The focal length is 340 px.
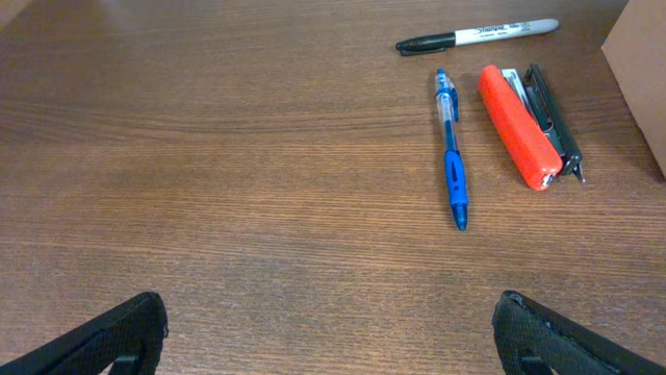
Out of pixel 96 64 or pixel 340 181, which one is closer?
pixel 340 181

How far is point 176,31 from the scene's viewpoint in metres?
0.389

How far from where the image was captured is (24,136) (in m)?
0.326

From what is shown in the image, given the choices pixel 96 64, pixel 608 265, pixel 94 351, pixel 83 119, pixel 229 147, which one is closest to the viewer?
pixel 94 351

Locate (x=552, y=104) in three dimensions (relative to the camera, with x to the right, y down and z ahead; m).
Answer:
(0.149, -0.057, 0.229)

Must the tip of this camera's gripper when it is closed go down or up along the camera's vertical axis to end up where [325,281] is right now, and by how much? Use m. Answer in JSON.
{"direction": "down", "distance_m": 0.023}

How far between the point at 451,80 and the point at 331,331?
216mm

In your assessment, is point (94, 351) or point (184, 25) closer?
point (94, 351)

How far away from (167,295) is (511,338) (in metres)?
0.204

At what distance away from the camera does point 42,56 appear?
40.5 cm

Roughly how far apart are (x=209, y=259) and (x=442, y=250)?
151 millimetres

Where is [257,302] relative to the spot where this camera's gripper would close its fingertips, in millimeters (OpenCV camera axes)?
(-46, 36, 110)

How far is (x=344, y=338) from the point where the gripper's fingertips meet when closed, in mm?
105

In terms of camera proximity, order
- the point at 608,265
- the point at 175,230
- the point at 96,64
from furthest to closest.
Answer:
the point at 96,64
the point at 175,230
the point at 608,265

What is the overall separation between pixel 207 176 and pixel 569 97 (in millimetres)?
283

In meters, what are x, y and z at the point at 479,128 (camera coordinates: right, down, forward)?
(0.107, -0.044, 0.249)

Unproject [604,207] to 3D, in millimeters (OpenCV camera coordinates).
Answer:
(164, 12, 203)

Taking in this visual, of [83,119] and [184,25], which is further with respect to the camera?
[184,25]

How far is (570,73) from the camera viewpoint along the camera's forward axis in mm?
264

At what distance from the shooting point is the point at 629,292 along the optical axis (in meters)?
0.177

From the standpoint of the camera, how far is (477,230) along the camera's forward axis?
0.683ft

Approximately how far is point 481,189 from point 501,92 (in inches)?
2.88

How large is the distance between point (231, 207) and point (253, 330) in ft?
0.291

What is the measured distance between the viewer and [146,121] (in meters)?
0.311

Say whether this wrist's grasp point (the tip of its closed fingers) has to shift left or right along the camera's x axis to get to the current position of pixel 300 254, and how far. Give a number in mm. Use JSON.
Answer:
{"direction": "left", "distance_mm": 21}

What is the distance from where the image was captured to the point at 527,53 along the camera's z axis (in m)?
0.283

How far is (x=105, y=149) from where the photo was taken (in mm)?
300
